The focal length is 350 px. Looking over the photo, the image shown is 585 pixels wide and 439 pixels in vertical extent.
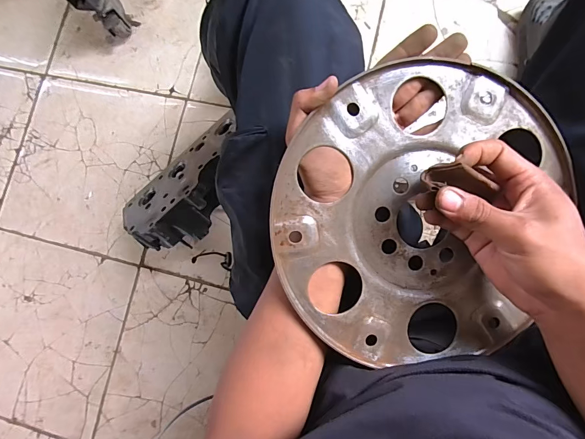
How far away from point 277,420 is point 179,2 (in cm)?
95.5

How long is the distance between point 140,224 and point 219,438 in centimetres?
47.1

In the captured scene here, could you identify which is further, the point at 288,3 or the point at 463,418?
the point at 288,3

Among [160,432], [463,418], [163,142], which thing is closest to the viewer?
[463,418]

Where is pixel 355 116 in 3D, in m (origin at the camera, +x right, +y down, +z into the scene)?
(0.052, -0.085, 0.291)

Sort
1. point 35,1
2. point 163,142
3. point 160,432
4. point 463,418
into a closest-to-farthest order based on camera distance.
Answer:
point 463,418 < point 160,432 < point 163,142 < point 35,1

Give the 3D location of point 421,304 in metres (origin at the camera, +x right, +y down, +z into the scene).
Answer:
(0.117, 0.076, 0.315)

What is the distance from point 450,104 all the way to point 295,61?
0.14 meters

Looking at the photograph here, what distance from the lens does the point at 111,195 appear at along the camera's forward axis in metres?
0.85

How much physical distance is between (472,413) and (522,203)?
0.16 m

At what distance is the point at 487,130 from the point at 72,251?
2.917ft

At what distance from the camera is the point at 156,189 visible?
72.7cm

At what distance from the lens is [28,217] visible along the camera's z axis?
869 mm

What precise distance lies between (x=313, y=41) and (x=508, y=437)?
354 mm

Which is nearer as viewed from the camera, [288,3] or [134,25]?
[288,3]

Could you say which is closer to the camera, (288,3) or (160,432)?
(288,3)

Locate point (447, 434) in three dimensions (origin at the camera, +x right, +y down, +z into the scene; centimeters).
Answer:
(11.4, 15.7, 25.5)

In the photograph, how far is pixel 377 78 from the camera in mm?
291

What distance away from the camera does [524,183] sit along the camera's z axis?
0.845ft

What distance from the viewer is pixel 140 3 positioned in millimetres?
891

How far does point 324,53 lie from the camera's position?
12.87 inches

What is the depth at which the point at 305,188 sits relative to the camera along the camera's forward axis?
307mm

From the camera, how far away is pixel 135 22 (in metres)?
0.88
